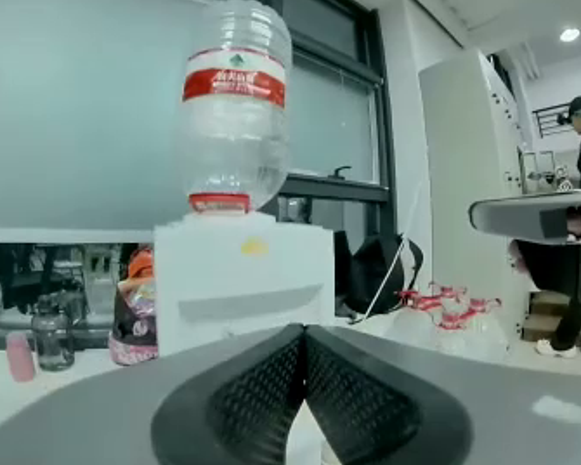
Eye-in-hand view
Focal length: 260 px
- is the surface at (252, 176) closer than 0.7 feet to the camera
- No.
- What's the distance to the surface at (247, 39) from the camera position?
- 1.3 feet.
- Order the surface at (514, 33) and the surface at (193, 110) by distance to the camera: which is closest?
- The surface at (193, 110).
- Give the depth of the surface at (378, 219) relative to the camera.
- 5.5 feet.
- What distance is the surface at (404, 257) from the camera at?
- 4.0 feet.
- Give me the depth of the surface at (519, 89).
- 14.5 feet.
